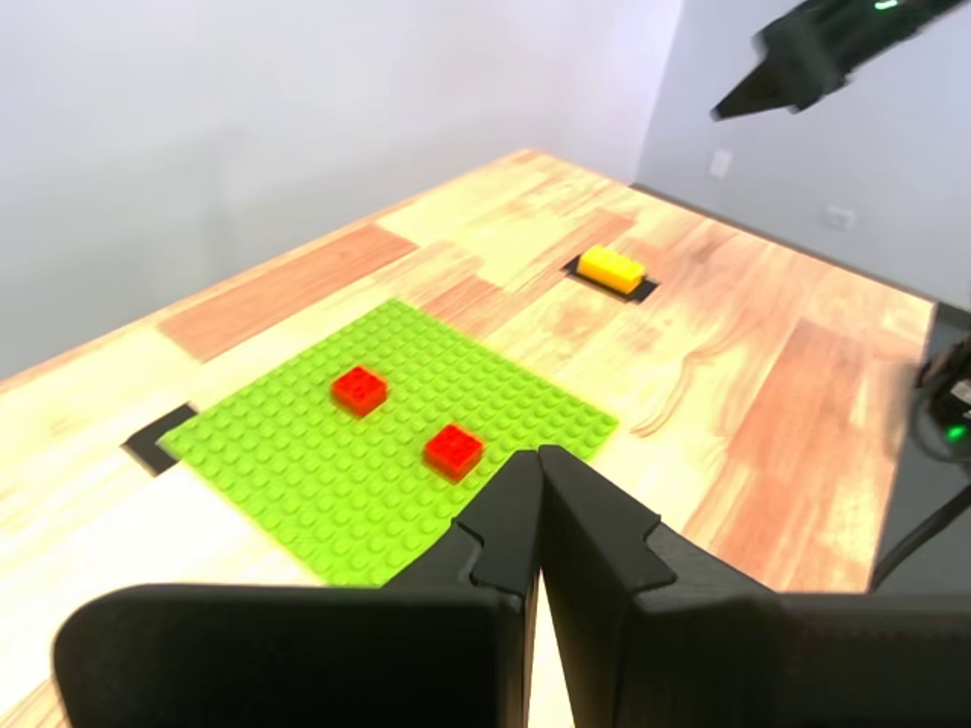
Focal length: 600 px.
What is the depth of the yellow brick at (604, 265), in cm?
64.8
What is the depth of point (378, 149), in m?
1.407
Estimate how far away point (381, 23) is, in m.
1.253
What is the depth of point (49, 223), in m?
0.912
